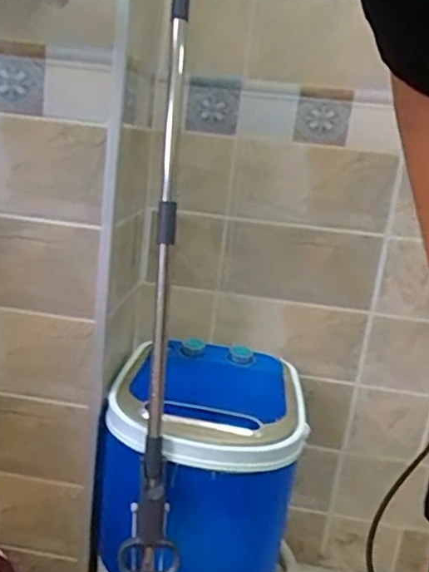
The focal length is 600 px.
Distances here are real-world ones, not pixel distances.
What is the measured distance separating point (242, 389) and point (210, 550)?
27.6cm

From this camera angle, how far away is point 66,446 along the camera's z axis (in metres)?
0.985

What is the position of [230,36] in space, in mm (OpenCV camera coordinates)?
(30, -485, 1190)

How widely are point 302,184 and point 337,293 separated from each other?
21.7cm

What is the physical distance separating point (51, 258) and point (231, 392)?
39.3 cm

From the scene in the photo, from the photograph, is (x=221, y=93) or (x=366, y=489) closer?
(x=221, y=93)

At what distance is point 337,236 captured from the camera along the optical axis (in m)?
1.151

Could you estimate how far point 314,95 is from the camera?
1.095 metres

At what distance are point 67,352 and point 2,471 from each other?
0.241m

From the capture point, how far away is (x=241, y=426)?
922 millimetres

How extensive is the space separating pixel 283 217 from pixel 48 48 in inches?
20.14

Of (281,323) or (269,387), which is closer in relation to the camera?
(269,387)

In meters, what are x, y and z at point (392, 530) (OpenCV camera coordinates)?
(0.373, 0.515, 1.277)

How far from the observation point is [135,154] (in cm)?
101.9

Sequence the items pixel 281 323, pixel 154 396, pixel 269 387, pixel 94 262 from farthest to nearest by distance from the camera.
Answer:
pixel 281 323 > pixel 269 387 > pixel 94 262 > pixel 154 396

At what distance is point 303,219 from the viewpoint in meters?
1.144

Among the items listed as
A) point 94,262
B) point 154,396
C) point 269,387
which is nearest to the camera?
point 154,396

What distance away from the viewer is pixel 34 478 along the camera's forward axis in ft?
3.260

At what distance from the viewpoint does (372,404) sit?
123.2cm

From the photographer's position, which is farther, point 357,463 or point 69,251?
point 357,463

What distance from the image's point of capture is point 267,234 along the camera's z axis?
1141mm

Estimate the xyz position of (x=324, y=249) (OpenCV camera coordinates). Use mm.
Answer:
(207, -69, 1153)

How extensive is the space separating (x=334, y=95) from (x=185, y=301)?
1.554ft
